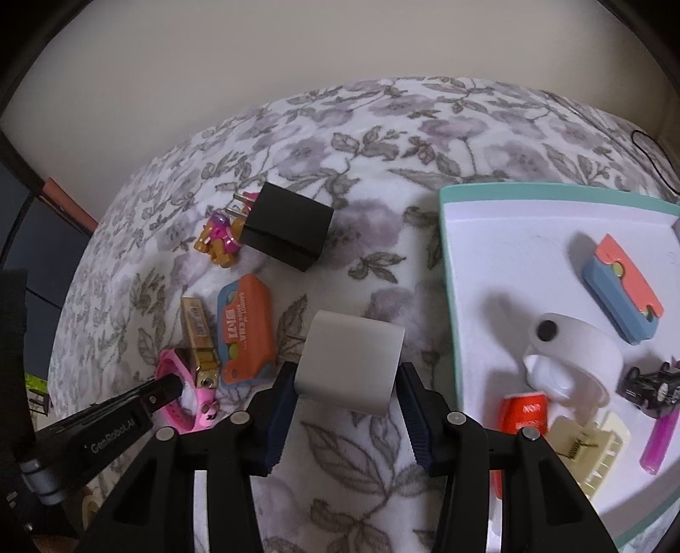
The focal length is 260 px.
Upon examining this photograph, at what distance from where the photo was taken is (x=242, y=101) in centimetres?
35.1

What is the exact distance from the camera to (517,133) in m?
0.171

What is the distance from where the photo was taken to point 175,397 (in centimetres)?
14.5

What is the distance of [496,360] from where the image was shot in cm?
11.6

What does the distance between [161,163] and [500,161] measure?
2.029 ft

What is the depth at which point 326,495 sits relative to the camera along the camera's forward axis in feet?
0.376

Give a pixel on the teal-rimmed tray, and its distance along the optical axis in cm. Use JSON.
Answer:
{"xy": [446, 255], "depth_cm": 11.9}

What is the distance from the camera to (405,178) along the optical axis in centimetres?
17.7

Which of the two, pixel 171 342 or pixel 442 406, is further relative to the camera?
pixel 171 342

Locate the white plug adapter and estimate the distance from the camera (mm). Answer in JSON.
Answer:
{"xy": [351, 362], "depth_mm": 104}

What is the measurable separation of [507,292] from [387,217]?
0.093m

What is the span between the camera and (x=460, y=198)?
136 millimetres

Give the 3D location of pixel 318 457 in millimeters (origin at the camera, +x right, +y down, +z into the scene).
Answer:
(-15, 87, 125)

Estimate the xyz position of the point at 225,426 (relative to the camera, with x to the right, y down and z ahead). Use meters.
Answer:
(-0.038, 0.040, 0.069)

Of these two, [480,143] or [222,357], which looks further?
[480,143]

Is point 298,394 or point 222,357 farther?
point 222,357

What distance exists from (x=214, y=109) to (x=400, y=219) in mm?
481

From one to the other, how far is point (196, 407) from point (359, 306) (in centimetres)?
14.0

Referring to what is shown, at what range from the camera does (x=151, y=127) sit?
399mm
